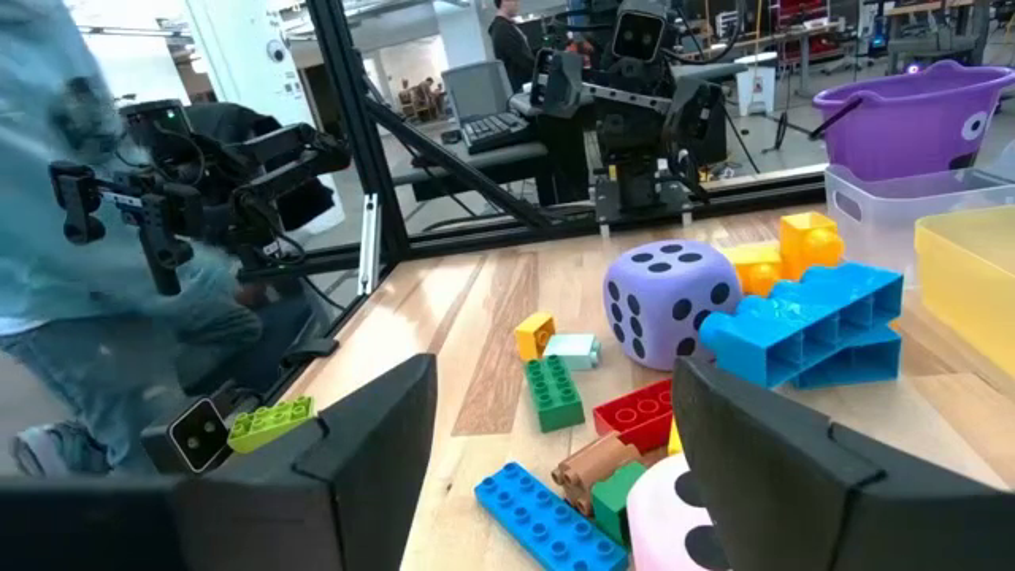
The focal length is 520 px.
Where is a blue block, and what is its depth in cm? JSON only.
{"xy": [787, 330], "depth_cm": 30.4}
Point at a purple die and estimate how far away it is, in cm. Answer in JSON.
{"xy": [671, 283], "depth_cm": 36.3}
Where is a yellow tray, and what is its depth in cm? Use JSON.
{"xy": [985, 318], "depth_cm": 33.0}
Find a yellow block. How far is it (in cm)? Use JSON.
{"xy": [533, 333], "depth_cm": 44.4}
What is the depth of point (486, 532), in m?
0.292
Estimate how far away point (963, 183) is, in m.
0.506
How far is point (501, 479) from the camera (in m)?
0.312
